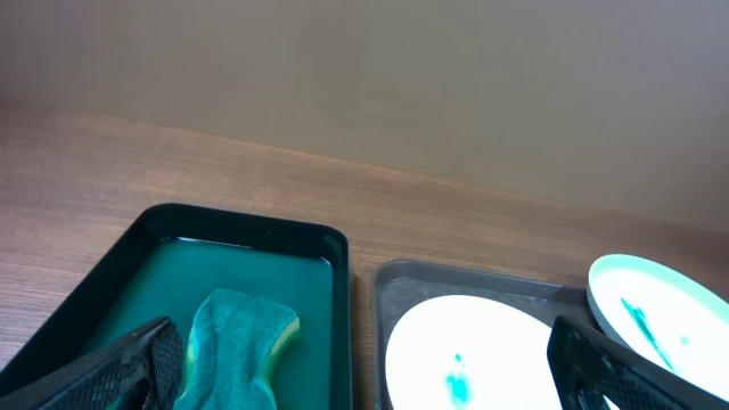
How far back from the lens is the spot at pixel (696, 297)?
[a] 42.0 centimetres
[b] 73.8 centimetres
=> a
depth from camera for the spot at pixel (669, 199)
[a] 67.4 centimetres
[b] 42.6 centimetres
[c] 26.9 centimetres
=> a
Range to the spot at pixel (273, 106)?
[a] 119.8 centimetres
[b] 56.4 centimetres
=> b
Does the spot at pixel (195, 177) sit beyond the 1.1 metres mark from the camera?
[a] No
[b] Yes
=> a
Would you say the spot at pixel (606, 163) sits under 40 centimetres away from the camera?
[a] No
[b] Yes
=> a
